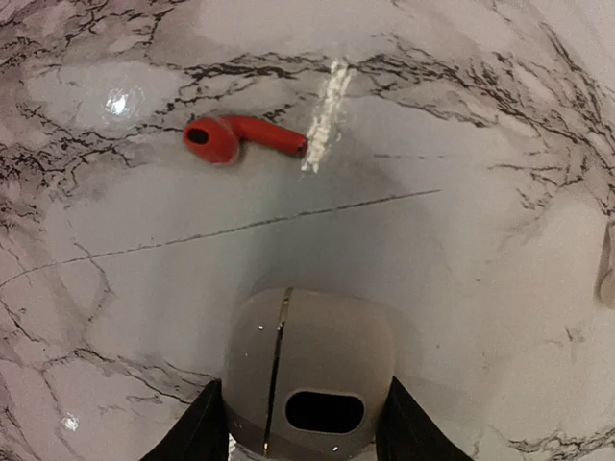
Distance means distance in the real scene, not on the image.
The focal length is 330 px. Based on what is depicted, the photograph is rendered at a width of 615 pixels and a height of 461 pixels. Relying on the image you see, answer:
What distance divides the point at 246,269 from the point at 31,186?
0.301ft

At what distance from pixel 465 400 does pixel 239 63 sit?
0.133 m

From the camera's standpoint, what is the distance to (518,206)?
0.290ft

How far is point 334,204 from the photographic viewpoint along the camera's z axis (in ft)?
0.301

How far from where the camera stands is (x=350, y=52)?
0.288 feet

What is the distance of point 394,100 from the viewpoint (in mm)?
88

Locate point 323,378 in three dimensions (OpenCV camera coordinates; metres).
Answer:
(0.006, 0.035, 0.072)

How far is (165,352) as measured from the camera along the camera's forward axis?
9.9cm

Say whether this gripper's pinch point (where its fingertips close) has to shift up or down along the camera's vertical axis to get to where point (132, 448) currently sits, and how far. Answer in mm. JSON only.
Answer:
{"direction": "down", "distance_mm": 39}

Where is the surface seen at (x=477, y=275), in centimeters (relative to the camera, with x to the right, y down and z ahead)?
(5.5, 1.4, 9.1)

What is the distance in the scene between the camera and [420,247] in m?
0.091

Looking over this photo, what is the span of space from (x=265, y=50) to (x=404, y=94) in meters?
0.043

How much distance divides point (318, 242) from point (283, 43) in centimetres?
6.0

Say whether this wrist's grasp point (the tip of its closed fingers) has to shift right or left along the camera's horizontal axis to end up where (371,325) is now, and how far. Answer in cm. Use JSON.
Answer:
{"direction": "right", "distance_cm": 1.7}

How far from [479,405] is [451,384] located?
17 millimetres

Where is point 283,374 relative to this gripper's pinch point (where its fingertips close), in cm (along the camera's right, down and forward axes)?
(-0.5, -1.8, -2.1)

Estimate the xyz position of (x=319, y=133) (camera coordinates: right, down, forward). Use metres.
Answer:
(0.006, -0.027, 0.090)

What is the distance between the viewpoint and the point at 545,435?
0.095m

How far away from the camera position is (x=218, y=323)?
0.317ft

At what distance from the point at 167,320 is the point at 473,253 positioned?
0.097 metres

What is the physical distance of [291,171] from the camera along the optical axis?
0.092 meters

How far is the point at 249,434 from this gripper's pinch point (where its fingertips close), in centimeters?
2.4
